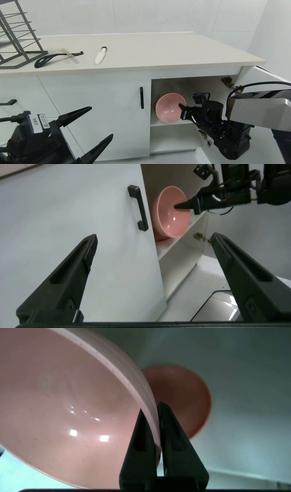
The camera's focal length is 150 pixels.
The surface at (x=194, y=201) lies at a distance from the surface at (x=239, y=181) of about 11 centimetres.
Of the two, the surface at (x=239, y=181) and the surface at (x=194, y=201), the farther is the surface at (x=194, y=201).
The surface at (x=225, y=198) is at a depth of 38 centimetres.
From where the picture was taken, the surface at (x=239, y=174) is about 34 centimetres away.
The camera's distance to the surface at (x=236, y=193) comes out to 36 centimetres.
The vector from the surface at (x=239, y=174) to the surface at (x=236, y=193) has a length of 4 centimetres.
